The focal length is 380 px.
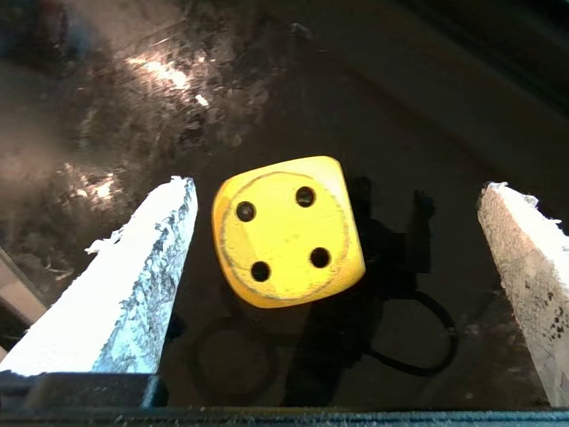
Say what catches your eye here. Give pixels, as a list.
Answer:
- die [287, 230]

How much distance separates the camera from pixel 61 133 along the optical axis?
8.13 inches

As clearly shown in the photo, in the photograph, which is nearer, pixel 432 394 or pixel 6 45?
pixel 432 394

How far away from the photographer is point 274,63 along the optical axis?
0.638ft

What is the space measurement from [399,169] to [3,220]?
0.207 metres

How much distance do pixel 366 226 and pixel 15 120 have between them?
0.192 m

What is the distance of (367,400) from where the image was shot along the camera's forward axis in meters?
0.184

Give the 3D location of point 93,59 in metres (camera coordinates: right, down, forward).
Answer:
(-0.099, -0.081, 0.206)

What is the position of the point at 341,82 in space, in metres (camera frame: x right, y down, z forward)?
(0.029, -0.065, 0.190)

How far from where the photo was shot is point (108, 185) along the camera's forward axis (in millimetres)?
203

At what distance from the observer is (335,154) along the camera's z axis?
18.9cm

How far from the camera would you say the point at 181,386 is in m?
0.195

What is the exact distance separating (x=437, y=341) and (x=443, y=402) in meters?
0.029

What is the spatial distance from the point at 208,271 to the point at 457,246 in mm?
123

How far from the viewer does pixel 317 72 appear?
0.192 m

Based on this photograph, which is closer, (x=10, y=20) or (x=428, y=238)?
(x=428, y=238)

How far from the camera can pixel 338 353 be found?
186 mm
